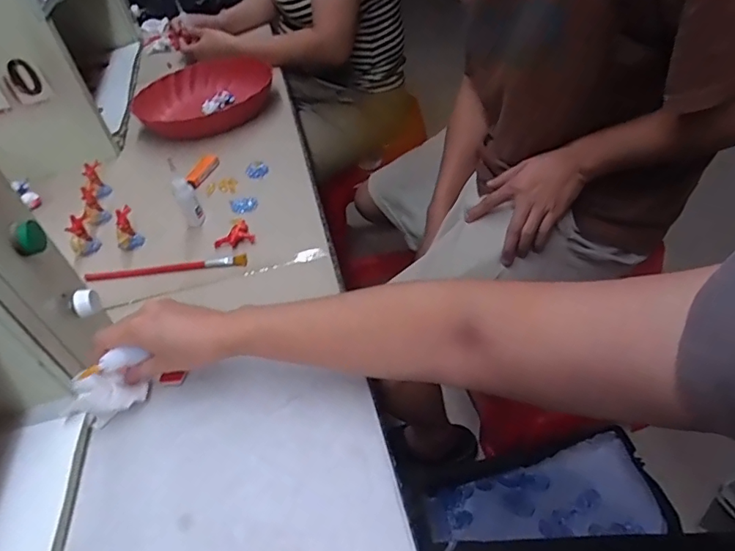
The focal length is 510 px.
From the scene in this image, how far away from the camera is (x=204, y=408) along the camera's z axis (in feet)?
1.44

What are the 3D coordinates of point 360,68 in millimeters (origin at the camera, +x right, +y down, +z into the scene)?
(-14, -441, 1079)

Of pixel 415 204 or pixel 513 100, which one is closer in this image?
pixel 513 100

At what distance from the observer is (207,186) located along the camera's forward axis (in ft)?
2.35

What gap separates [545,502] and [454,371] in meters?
0.78

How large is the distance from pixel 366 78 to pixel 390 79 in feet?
0.21

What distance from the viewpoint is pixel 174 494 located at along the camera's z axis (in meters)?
0.39

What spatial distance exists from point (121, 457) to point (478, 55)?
0.67 m

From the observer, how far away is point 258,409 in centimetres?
43.3

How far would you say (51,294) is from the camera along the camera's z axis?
0.45 m

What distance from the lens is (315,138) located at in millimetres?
1172

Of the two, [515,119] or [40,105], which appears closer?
[515,119]

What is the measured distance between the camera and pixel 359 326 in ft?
1.27

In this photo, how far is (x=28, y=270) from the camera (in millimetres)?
422

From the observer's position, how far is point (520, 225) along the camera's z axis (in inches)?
26.15

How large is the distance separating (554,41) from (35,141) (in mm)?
745

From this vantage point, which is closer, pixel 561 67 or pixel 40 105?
pixel 561 67

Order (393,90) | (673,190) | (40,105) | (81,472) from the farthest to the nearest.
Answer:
(393,90) > (40,105) > (673,190) > (81,472)

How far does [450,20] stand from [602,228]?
81.9 centimetres

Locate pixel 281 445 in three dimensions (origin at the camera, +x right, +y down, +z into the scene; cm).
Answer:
(-6.9, 13.6, 40.5)

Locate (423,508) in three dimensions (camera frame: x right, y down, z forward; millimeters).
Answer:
(117, 489, 1061)

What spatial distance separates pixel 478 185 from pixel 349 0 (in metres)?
0.44

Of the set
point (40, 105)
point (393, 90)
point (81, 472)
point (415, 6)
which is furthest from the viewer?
point (415, 6)
